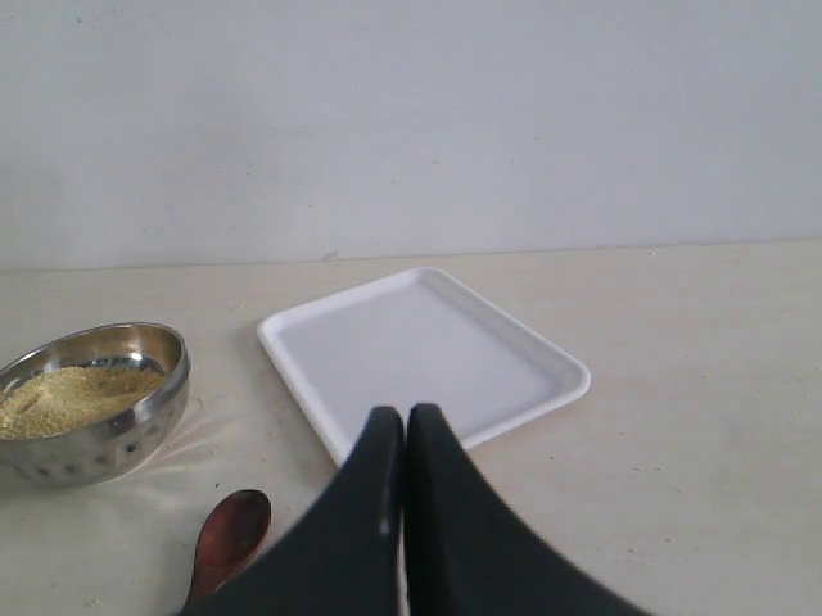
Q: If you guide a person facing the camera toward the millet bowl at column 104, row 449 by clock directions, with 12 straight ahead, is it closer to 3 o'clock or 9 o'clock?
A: 3 o'clock
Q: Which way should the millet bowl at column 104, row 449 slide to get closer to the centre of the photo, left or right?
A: Right
